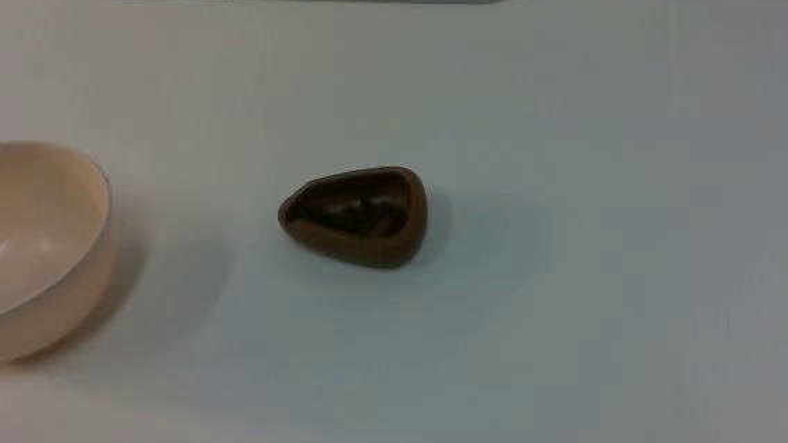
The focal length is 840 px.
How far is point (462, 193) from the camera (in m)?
0.572
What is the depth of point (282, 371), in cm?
48.3
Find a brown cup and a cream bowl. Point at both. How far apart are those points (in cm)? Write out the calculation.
Brown cup: pixel (355, 215), depth: about 54.9 cm
Cream bowl: pixel (45, 254), depth: about 54.0 cm
Offset in the image plane: about 19.6 cm
Depth offset = 54.9 - 54.0 = 0.9 cm
Straight-line distance = sqrt(offset in the image plane^2 + depth offset^2) = sqrt(19.6^2 + 0.9^2) = 19.6 cm
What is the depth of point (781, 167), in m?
0.572
